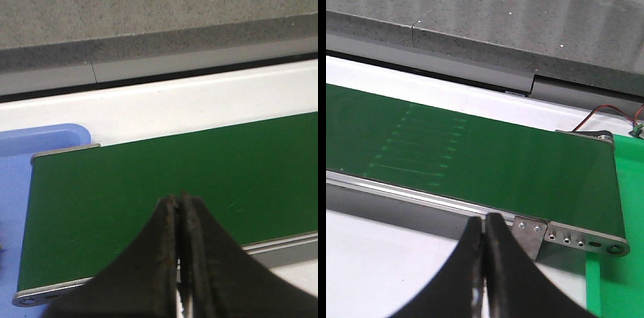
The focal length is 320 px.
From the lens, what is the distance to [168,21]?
1.610ft

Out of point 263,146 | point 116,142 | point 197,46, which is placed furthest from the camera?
point 197,46

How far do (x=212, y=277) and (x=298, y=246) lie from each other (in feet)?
0.890

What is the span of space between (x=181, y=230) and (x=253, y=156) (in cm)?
26.6

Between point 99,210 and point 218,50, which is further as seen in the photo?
point 218,50

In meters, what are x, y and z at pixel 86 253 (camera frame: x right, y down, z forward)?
(-0.065, 0.086, 0.304)

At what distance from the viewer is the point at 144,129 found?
18.59 inches

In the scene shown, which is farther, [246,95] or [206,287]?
[246,95]

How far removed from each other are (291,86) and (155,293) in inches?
20.22

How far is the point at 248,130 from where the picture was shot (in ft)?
1.240

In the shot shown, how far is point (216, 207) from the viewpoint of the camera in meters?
0.321

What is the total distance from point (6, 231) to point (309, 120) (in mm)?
379

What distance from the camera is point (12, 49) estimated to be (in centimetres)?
46.2

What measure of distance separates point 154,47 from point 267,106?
0.198 m

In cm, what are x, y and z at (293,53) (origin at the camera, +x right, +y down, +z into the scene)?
(23.9, -18.7, 55.9)

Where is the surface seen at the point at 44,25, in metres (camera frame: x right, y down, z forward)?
(-0.170, -0.199, 0.489)

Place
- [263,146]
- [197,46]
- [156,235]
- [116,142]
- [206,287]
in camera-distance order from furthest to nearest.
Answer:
[197,46] > [116,142] > [263,146] > [156,235] > [206,287]

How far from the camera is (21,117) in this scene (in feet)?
1.653

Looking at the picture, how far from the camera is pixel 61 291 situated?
289 mm

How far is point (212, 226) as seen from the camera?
0.309 feet

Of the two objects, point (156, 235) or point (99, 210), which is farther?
point (99, 210)

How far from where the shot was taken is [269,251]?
0.994 ft

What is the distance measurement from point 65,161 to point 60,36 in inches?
8.38
